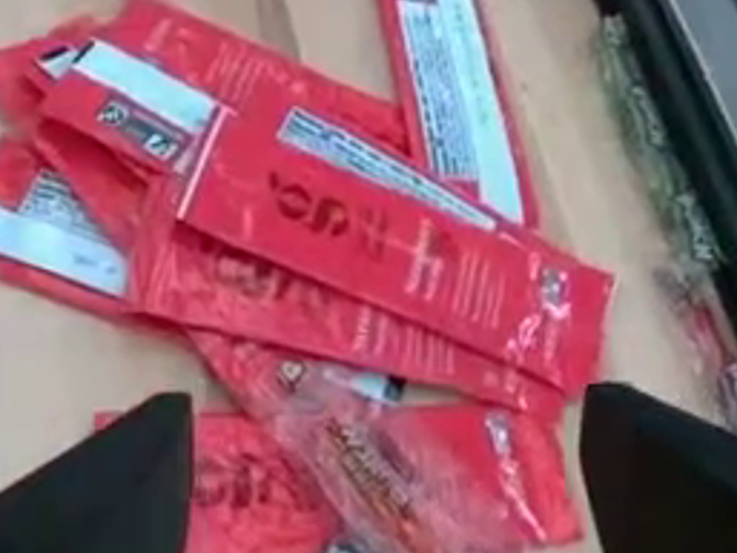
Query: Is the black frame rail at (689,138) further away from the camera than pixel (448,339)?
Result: Yes.
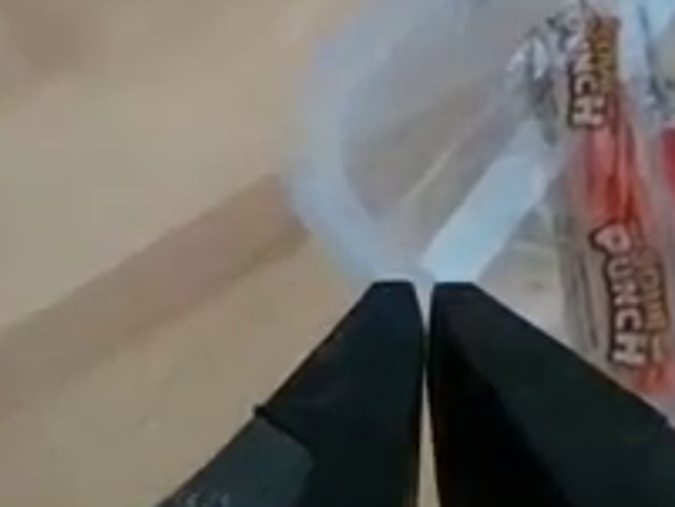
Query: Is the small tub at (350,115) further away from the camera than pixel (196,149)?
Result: No.
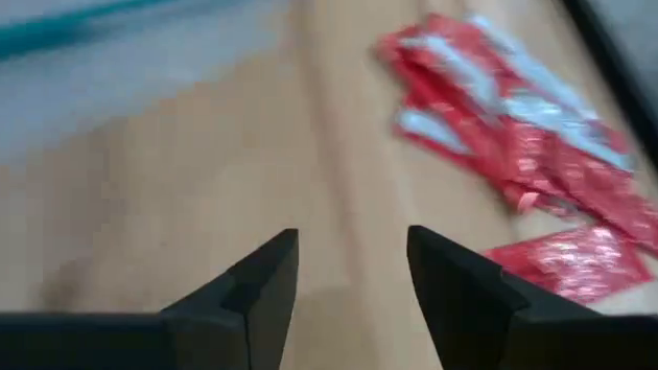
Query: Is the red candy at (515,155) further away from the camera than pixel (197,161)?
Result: Yes.
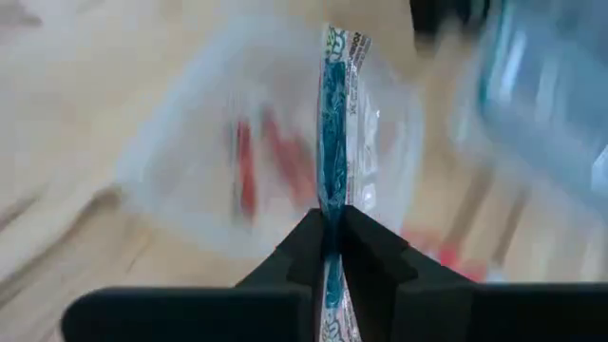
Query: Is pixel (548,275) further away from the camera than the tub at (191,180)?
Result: Yes.
